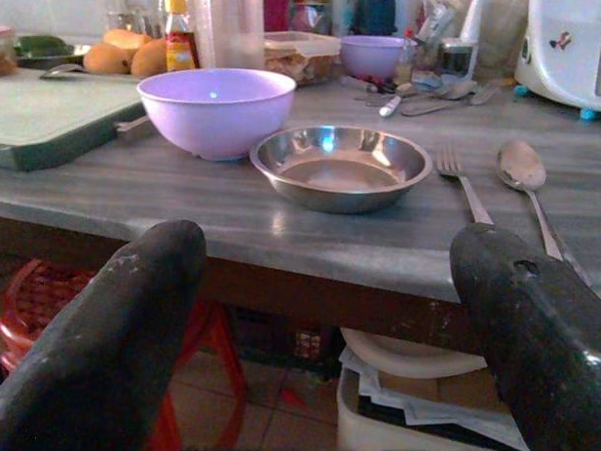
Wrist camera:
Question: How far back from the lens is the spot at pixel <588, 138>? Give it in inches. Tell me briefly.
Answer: Close to 17.9 inches.

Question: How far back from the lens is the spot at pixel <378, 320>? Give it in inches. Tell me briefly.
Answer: Close to 10.3 inches.

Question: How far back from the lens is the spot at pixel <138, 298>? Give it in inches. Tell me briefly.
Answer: Close to 2.7 inches.

